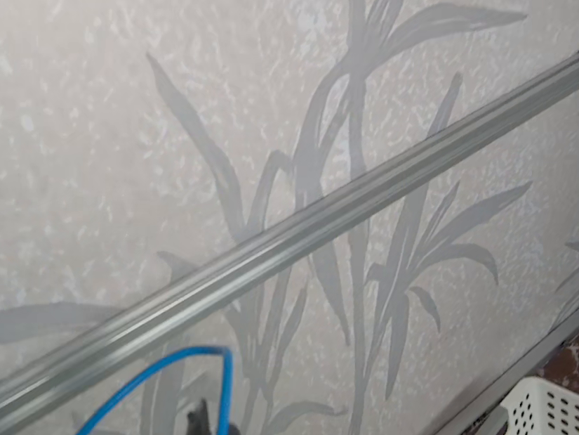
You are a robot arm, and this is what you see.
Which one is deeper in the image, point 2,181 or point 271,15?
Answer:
point 271,15
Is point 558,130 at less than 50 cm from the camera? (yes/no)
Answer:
no
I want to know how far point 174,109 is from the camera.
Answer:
about 41.9 cm
